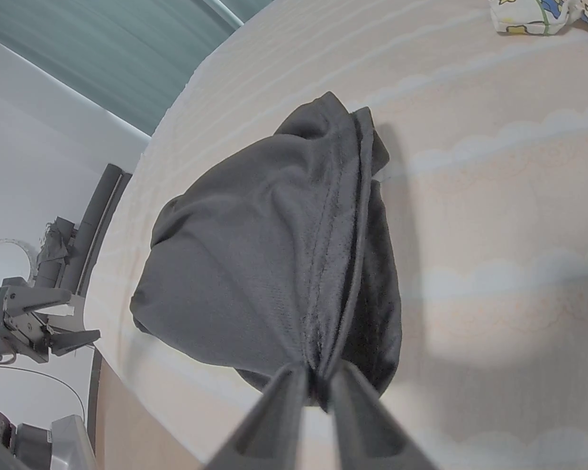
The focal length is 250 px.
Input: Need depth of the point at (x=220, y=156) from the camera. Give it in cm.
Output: 34.0
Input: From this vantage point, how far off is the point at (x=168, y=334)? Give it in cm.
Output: 19.6
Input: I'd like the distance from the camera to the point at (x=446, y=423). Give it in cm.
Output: 7.7
